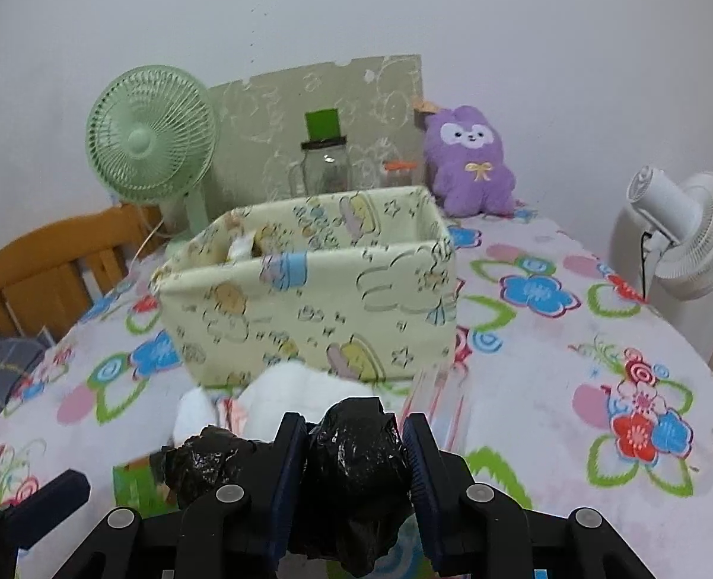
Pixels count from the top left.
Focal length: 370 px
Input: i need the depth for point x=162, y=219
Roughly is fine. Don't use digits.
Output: Twenty-seven inches.
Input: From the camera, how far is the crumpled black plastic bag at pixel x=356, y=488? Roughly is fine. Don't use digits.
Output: Three inches.
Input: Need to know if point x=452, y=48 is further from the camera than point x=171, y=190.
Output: Yes.
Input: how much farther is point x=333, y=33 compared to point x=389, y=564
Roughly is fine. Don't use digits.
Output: Sixteen inches.
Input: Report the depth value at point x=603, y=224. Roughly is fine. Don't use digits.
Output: Twenty-seven inches.
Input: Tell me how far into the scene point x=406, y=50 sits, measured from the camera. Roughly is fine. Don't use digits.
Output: Twenty-two inches.
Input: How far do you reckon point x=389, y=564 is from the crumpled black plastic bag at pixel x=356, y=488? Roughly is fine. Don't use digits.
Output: Three inches.
